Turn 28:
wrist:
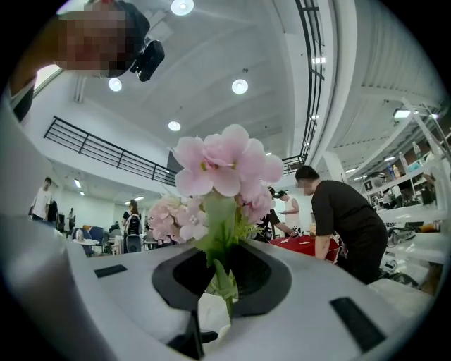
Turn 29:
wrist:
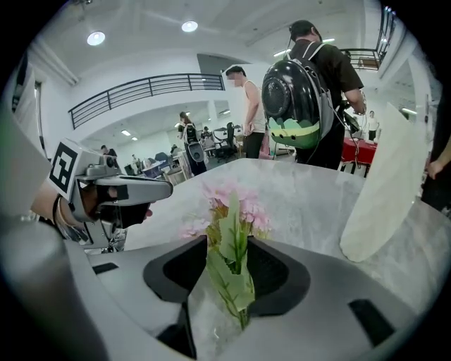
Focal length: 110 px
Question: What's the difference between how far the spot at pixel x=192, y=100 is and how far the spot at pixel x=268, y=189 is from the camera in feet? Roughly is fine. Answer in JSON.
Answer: {"answer_ft": 10}

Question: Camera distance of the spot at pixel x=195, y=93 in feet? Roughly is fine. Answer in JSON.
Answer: {"answer_ft": 11}

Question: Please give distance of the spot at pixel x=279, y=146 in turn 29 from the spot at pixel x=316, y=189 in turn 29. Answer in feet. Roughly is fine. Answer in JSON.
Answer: {"answer_ft": 12}

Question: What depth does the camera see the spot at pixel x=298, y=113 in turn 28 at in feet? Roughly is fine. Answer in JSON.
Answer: {"answer_ft": 12}

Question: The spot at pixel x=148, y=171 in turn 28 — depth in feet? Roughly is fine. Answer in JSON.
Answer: {"answer_ft": 13}

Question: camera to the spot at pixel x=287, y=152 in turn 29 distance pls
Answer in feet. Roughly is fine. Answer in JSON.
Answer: {"answer_ft": 10}

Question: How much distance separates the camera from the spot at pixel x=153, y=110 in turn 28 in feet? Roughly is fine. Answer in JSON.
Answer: {"answer_ft": 13}

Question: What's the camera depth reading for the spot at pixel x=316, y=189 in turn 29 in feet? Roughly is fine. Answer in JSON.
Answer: {"answer_ft": 1}

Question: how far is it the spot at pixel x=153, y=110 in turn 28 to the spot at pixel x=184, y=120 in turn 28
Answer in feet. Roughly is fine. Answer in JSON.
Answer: {"answer_ft": 5}

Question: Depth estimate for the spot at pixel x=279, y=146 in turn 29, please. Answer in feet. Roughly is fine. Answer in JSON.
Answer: {"answer_ft": 11}

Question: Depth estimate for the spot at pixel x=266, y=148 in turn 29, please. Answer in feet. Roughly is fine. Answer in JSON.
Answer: {"answer_ft": 9}

